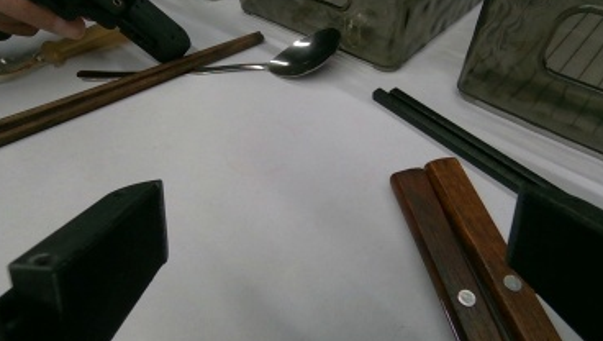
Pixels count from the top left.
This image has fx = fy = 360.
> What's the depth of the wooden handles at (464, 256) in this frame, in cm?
That's 13.4cm.
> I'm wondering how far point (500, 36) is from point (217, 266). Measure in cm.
About 16.8cm apart.
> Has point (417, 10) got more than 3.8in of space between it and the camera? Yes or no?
Yes.
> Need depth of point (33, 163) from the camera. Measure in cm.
I'd estimate 19.7cm.
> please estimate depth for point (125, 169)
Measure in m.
Depth: 0.188m.
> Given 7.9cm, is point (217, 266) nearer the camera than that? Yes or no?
No.
